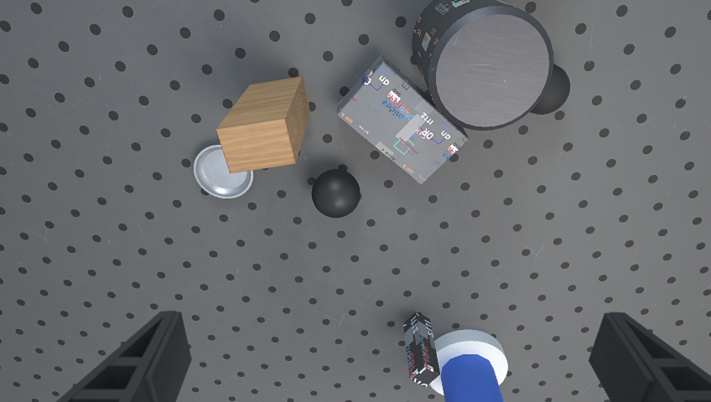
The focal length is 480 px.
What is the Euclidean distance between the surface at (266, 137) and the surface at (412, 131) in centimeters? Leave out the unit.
13.1
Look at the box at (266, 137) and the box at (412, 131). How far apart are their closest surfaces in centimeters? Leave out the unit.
2.4
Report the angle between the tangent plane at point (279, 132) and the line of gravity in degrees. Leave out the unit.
90
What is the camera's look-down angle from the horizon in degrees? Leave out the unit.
62
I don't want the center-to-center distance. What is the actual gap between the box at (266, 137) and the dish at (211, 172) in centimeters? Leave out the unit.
3.1
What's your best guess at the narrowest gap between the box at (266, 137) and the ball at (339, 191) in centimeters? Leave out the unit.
4.9
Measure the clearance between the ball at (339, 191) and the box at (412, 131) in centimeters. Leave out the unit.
3.6
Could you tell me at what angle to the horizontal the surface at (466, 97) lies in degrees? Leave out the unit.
0
